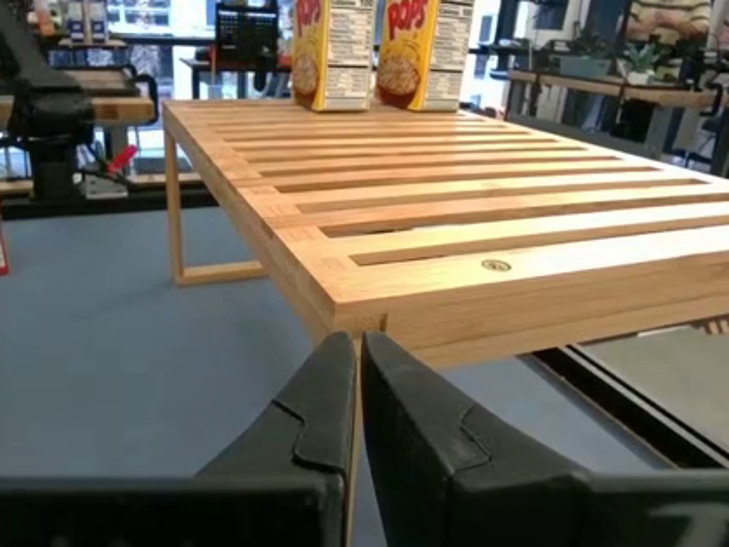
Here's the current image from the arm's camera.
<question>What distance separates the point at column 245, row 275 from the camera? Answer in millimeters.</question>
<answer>Approximately 564 mm</answer>
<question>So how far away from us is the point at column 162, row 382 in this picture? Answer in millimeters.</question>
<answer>Approximately 381 mm</answer>
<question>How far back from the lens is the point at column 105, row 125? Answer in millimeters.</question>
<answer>Approximately 1280 mm</answer>
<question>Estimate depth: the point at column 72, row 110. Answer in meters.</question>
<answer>Approximately 0.625 m</answer>
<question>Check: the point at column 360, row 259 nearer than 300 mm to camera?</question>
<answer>Yes</answer>
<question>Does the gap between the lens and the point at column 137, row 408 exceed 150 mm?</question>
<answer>Yes</answer>
